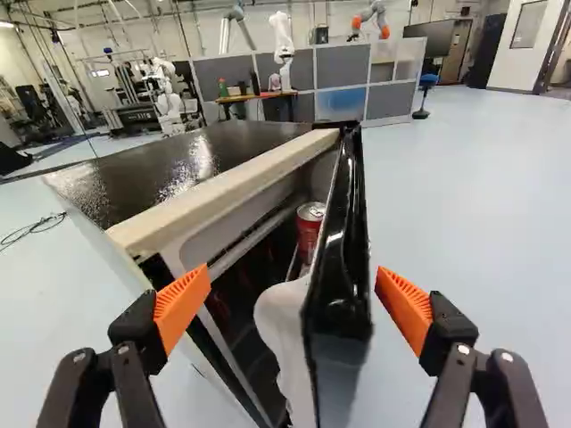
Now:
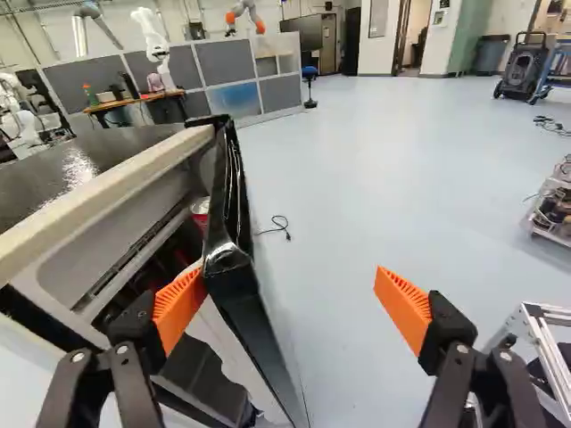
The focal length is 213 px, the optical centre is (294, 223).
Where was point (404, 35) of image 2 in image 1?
[560, 48]
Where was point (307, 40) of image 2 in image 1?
[432, 46]
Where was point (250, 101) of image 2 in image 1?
[355, 106]
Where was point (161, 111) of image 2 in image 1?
[273, 108]
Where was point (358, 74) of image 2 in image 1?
[487, 87]
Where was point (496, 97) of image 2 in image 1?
out of view
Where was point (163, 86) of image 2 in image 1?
[280, 86]
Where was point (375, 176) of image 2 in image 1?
[489, 211]
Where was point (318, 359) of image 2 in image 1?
[371, 400]
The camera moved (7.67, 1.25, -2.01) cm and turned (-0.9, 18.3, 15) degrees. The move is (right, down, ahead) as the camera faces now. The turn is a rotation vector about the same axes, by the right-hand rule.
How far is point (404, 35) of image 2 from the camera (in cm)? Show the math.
Match in image 1: (560, 48)
Lens distortion: too large to triangulate
Depth by eye ≈ 556.2 cm
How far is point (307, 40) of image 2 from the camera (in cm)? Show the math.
Match in image 1: (432, 46)
Lens distortion: too large to triangulate
Depth by eye ≈ 659.5 cm
